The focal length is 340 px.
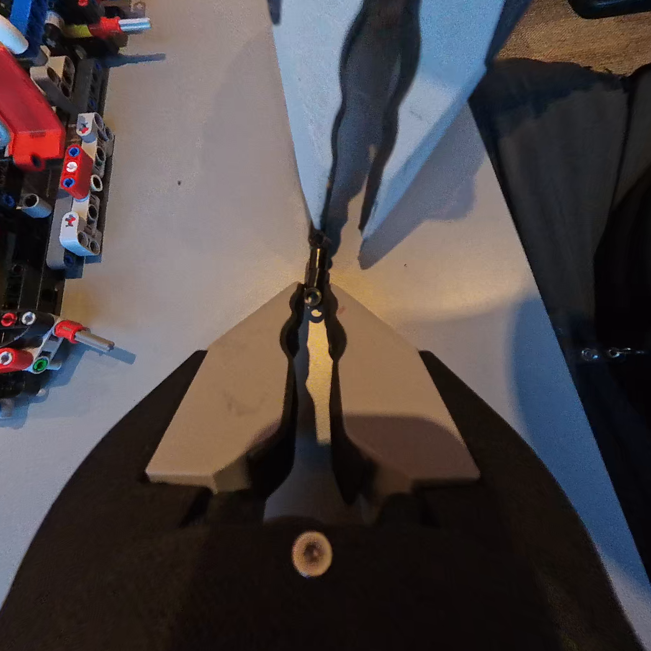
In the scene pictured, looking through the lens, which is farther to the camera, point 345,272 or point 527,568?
point 345,272

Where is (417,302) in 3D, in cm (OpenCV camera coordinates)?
(4.1, -1.1, 15.4)

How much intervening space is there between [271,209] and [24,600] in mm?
153

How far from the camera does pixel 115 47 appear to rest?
0.18m

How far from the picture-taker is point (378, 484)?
69 mm

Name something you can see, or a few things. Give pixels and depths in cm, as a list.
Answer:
- white table (196, 178): 16.9 cm
- partly built Lego vehicle (0, 186): 13.5 cm
- chair (631, 265): 25.2 cm

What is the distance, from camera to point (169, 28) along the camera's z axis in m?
0.19

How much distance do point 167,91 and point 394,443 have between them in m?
0.21

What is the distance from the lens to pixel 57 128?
0.480 feet

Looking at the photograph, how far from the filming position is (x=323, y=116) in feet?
0.35

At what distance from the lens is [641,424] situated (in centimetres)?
24.4

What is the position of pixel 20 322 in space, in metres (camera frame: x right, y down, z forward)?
(-0.115, -0.002, 0.123)

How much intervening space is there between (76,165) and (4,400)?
0.344ft

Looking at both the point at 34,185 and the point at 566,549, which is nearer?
the point at 566,549

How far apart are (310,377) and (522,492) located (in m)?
0.10

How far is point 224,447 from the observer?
0.227ft

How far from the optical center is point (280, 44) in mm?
99

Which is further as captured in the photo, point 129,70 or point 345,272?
point 129,70
